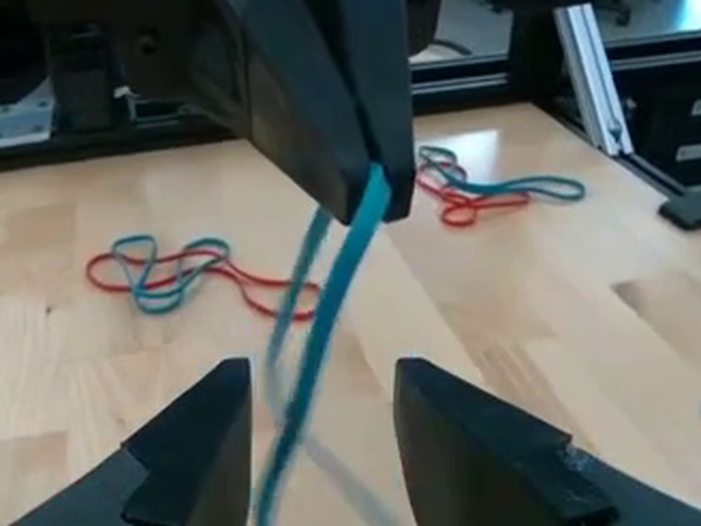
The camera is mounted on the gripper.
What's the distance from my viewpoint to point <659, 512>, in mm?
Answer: 65 millimeters
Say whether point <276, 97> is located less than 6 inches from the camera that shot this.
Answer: Yes
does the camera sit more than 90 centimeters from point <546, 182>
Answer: No
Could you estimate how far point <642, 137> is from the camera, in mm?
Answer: 646 millimeters
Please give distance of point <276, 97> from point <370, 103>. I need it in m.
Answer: 0.017 meters
